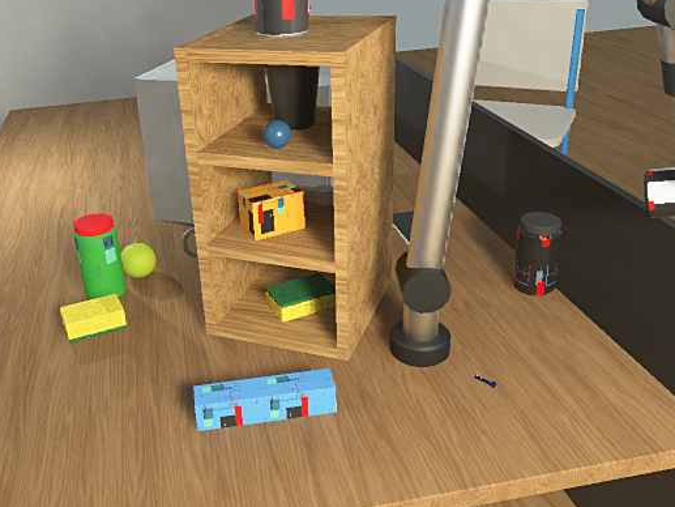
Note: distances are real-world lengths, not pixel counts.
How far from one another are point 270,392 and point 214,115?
0.409 meters

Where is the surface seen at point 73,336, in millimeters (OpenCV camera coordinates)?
(-425, 134, 1139)

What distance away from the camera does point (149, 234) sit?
1.498m

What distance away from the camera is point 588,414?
989 millimetres

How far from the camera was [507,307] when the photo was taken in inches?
48.25

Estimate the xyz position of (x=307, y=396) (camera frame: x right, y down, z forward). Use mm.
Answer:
(-41, 190, 969)

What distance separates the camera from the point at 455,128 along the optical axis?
93.3 cm

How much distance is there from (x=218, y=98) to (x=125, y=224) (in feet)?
1.930

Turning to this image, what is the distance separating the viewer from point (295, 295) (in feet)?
3.834

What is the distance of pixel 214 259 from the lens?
1117 millimetres

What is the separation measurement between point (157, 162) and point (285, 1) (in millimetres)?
637

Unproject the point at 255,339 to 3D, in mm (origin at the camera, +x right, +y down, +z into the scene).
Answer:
(-130, 134, 1137)

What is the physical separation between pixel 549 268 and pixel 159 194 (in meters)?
0.801

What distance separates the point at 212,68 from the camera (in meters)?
1.029

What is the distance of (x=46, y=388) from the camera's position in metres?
1.038

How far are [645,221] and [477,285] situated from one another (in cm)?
30.9

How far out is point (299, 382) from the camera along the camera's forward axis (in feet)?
3.224

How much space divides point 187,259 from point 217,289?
0.279 metres
